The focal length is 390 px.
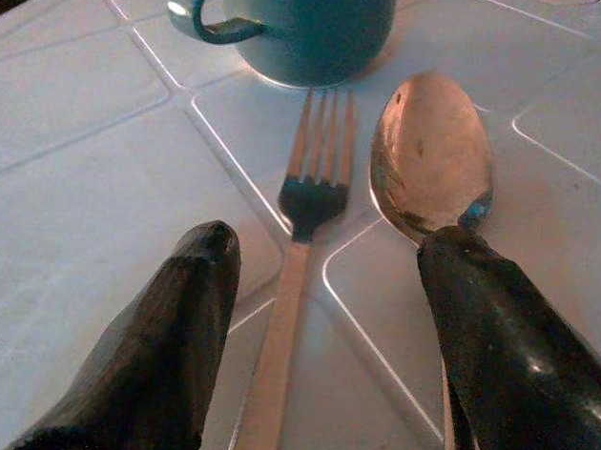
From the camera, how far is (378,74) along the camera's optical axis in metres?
0.182

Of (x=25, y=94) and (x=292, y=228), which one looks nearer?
(x=292, y=228)

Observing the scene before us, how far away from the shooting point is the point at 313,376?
0.096 metres

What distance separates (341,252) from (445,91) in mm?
63

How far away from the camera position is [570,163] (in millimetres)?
142

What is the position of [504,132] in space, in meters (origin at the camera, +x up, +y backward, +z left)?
(0.037, -0.153, -0.081)

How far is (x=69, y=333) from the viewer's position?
0.336ft

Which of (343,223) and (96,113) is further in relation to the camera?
(96,113)

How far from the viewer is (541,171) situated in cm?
14.0

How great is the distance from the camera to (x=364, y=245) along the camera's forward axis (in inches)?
4.78

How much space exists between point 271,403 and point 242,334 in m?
0.019

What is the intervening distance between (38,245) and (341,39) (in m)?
0.133

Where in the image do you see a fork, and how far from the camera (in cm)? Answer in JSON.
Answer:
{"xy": [297, 255], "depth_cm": 11.8}

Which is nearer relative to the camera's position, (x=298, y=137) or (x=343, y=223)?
(x=343, y=223)

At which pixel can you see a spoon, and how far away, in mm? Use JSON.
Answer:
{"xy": [432, 158], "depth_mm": 120}

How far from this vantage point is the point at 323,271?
115mm

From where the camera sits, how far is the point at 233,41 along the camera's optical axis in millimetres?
146

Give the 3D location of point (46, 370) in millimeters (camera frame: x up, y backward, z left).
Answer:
(-36, -96, 63)

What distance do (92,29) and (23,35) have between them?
0.037m
